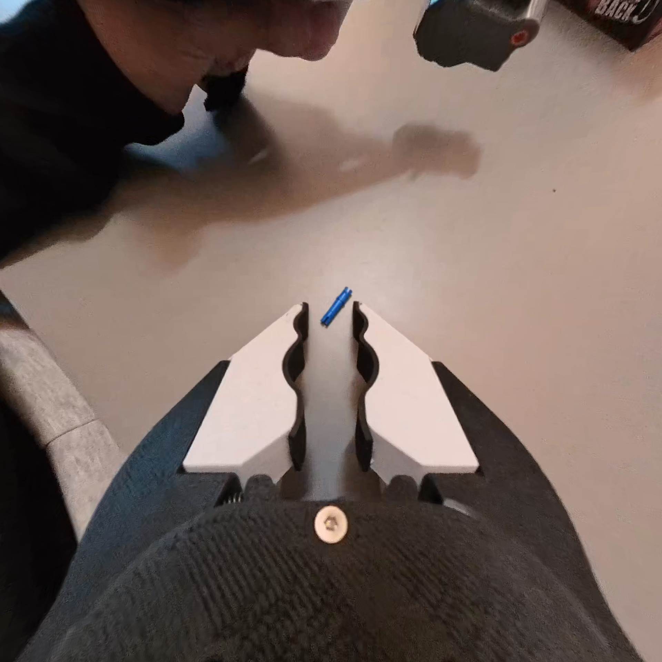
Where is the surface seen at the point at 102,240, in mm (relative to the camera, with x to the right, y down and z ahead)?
(-143, -56, 174)

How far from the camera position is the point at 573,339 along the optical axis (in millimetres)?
147

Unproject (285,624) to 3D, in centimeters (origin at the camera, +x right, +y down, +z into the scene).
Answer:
(-0.6, 4.1, 3.9)

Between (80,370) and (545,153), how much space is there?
0.305 m

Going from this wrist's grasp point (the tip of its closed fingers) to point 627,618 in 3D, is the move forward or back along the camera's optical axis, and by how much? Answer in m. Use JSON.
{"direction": "back", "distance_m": 0.036}

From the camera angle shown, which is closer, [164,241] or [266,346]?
[266,346]

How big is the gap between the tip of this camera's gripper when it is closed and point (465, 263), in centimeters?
8.2

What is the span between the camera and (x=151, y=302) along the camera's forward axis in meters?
0.162

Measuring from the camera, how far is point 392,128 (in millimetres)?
186

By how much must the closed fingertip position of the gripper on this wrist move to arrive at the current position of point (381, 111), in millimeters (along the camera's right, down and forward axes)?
(34, -135, 37)

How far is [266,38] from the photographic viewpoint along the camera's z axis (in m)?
0.125

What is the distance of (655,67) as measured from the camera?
188 mm

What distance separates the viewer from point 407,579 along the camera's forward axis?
43mm

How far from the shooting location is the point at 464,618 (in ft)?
0.131

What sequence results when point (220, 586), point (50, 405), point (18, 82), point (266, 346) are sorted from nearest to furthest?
point (220, 586)
point (266, 346)
point (18, 82)
point (50, 405)

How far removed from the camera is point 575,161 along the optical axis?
0.568ft

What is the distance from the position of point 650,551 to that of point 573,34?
1.049ft

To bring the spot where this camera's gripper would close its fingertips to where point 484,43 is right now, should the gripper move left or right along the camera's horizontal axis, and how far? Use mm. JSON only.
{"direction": "right", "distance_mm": 73}

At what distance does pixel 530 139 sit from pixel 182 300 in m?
0.240

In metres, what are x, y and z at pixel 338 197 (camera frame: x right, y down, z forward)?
(0.005, -0.084, 0.175)

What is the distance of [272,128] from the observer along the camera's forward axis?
19.1 cm

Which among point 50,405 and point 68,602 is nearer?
point 68,602

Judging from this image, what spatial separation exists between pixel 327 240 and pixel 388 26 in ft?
0.611

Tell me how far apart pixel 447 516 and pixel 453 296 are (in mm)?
127

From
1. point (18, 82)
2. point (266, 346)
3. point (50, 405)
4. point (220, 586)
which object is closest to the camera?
point (220, 586)

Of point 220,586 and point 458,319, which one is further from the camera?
point 458,319

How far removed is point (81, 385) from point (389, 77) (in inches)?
10.95
